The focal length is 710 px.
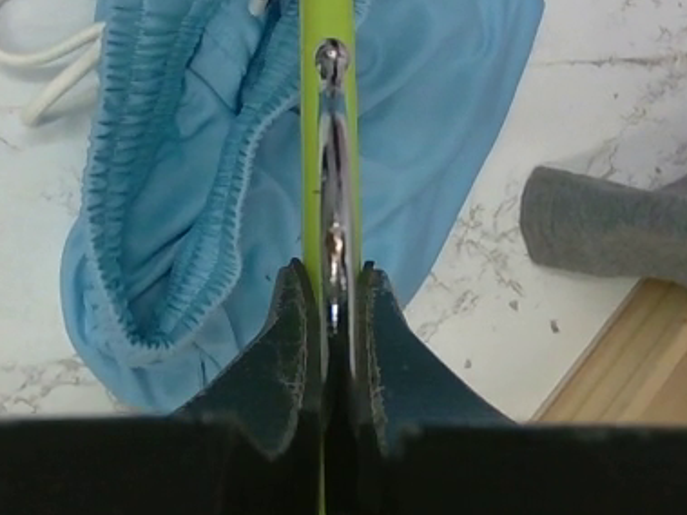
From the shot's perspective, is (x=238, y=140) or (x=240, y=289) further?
(x=240, y=289)

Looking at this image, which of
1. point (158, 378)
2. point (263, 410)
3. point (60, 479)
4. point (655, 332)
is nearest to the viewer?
point (60, 479)

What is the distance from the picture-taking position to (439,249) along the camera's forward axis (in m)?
0.381

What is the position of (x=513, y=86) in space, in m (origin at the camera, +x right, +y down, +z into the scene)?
(0.099, -0.099, 0.401)

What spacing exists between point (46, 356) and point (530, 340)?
0.935 feet

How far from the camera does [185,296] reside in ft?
0.949

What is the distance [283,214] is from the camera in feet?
1.059

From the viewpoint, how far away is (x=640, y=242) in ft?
1.269

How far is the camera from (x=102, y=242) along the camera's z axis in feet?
0.906

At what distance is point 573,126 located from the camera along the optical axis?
1.460 ft

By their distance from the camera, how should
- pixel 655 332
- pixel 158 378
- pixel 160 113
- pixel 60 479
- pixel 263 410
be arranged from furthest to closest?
pixel 655 332
pixel 158 378
pixel 160 113
pixel 263 410
pixel 60 479

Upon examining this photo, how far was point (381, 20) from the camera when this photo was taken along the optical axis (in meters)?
0.322

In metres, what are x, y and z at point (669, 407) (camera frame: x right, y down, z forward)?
(0.241, 0.109, 0.529)

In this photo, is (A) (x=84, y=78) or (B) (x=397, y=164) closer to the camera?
(A) (x=84, y=78)

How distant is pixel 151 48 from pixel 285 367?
8.16 inches

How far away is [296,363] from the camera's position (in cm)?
9.6

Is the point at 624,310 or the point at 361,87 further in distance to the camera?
the point at 624,310

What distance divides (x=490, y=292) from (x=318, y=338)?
33.6 cm

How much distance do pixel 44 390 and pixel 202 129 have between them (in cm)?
13.1

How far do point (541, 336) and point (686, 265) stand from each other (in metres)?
0.101

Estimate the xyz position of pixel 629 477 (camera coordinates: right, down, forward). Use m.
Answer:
(0.014, 0.010, 0.034)

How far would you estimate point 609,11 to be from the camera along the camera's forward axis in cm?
44.7
